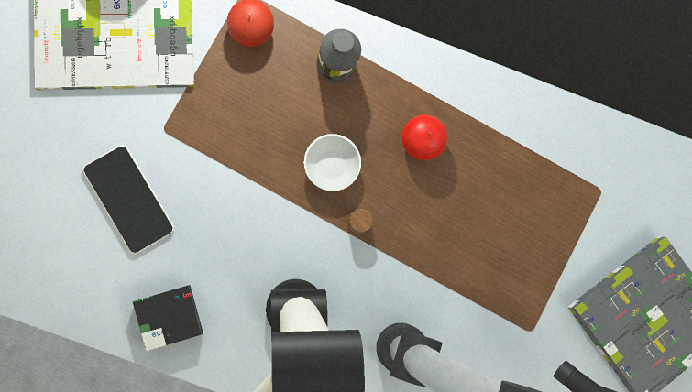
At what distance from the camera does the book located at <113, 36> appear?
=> 44.9 inches
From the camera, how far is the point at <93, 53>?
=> 44.7 inches
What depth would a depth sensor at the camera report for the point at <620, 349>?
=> 45.8 inches
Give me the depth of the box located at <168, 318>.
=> 43.3 inches
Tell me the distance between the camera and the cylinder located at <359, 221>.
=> 44.4 inches
